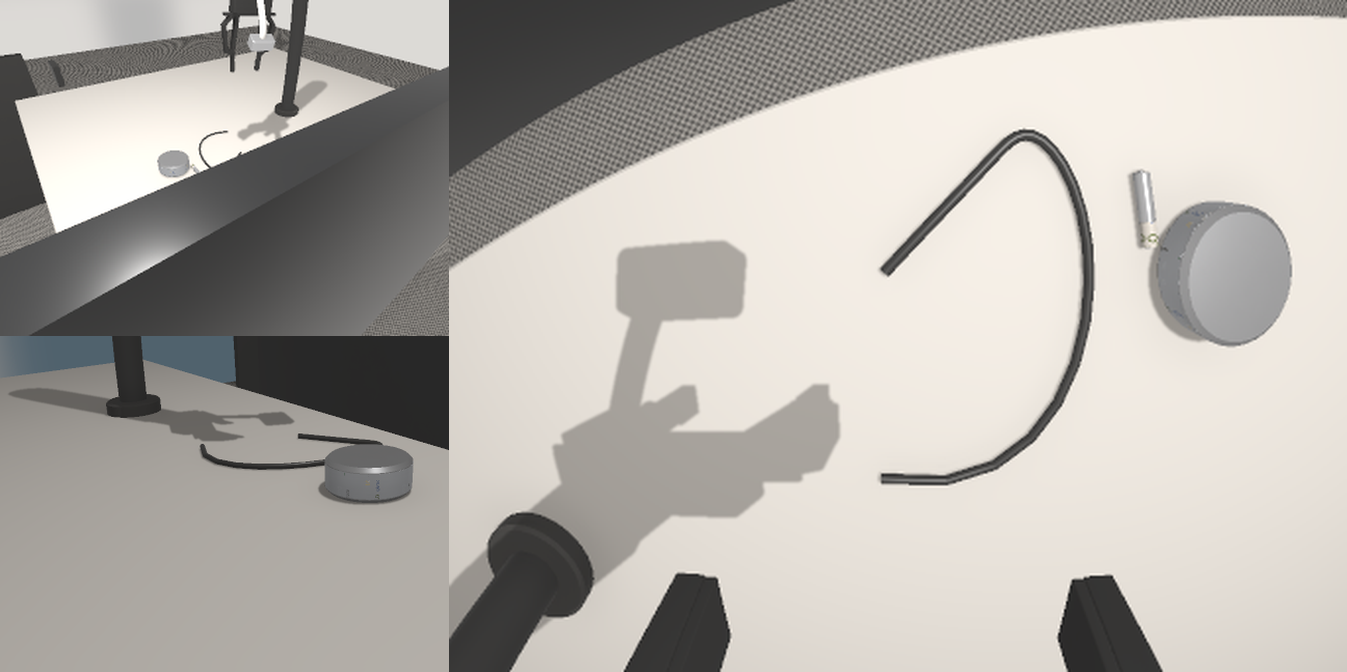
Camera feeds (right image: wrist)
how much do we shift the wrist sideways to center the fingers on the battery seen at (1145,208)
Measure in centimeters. 14.1 centimeters to the right
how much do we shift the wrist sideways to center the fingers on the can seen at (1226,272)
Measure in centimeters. 18.6 centimeters to the right
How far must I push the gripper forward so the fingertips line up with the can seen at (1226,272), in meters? 0.215 meters
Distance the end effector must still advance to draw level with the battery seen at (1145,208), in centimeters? 23.8 centimeters
